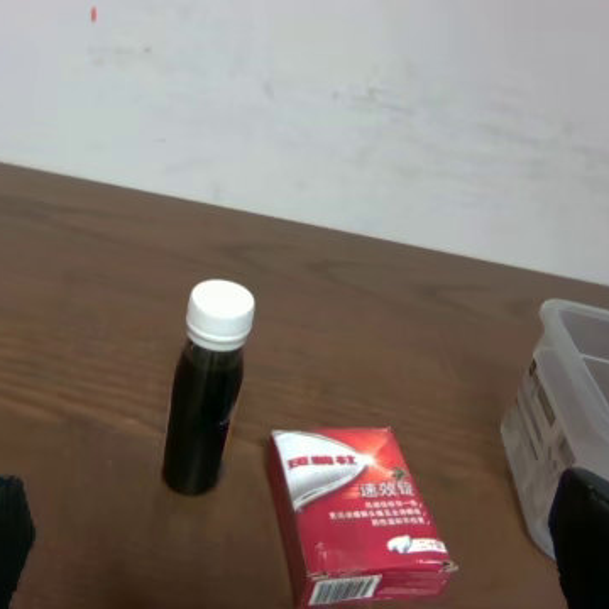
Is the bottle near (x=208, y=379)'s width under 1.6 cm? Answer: No.
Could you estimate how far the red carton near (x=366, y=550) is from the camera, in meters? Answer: 0.244 m.
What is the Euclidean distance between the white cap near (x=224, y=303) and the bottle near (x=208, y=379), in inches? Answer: 1.5 in.
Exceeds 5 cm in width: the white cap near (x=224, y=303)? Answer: No.
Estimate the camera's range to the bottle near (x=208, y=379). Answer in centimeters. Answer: 25.0 cm.
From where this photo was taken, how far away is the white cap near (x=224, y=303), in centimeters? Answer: 23.8 cm.
